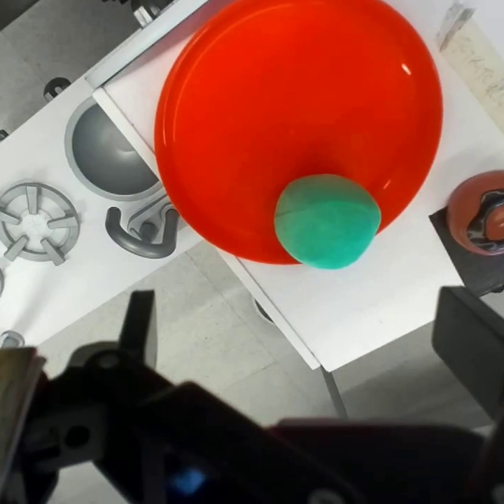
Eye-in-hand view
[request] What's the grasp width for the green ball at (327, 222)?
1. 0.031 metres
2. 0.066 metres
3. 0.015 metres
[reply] 2
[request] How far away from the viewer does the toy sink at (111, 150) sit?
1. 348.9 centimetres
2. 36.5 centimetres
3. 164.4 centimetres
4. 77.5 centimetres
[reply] 4
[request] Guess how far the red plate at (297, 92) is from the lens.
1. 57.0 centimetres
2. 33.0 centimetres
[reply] 2
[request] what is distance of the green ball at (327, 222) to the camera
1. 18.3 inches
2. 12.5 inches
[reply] 2
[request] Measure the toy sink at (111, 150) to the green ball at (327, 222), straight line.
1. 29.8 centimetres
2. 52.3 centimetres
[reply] 2
